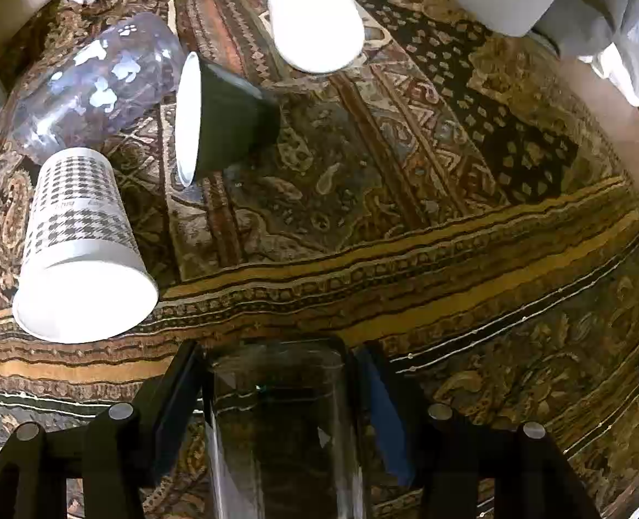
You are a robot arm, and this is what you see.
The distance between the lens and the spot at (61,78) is 14.5 centimetres.
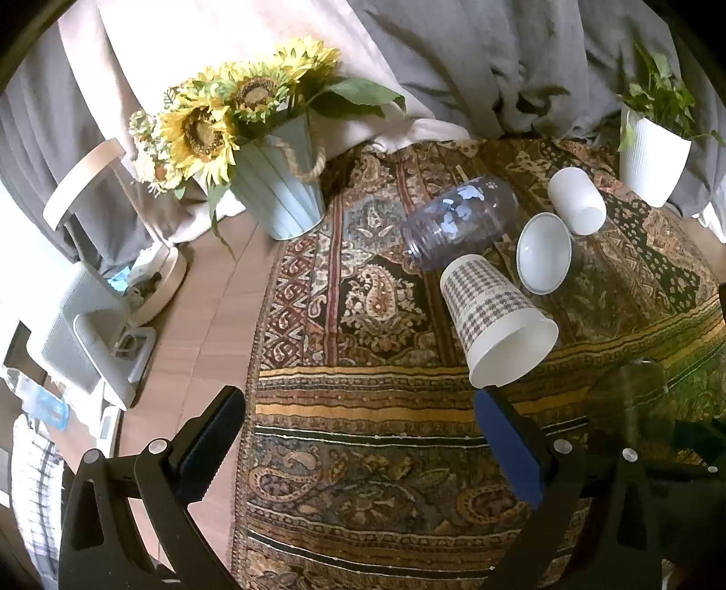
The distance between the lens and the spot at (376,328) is 26.3 centimetres.
